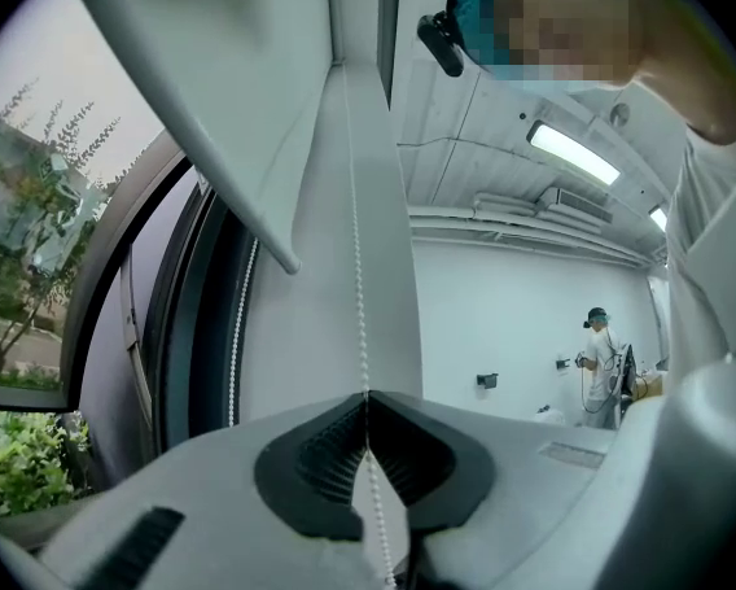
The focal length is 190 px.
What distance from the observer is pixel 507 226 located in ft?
5.73

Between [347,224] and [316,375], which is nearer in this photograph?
[316,375]

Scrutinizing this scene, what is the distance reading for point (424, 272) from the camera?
1910 mm

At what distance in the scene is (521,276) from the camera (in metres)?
1.95

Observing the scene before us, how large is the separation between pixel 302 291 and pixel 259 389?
140 millimetres

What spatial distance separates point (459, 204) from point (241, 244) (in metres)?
2.23

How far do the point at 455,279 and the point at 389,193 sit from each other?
1811mm

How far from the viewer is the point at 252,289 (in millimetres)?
249

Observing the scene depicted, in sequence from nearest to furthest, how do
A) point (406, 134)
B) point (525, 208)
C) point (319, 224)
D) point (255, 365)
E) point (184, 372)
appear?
1. point (184, 372)
2. point (255, 365)
3. point (319, 224)
4. point (406, 134)
5. point (525, 208)

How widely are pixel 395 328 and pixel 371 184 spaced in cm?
24.5

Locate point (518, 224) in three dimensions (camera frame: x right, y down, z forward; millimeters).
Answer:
(1559, -729, 1699)

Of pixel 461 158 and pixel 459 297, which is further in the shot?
pixel 459 297

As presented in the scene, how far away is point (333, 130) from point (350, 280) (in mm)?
386

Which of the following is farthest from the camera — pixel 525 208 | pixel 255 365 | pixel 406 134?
pixel 525 208

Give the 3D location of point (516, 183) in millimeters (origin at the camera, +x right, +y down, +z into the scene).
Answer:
(1478, -1112, 1550)

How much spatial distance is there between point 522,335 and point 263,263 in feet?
7.71

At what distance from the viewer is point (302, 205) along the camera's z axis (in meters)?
0.30

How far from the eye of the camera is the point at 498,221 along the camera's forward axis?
166.3 centimetres

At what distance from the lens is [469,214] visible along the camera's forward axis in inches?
62.42

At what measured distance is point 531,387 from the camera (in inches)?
61.27

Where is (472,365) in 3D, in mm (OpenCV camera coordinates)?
(972, 641, 1642)

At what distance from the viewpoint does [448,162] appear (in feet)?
4.81

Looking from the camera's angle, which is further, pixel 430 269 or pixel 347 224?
pixel 430 269
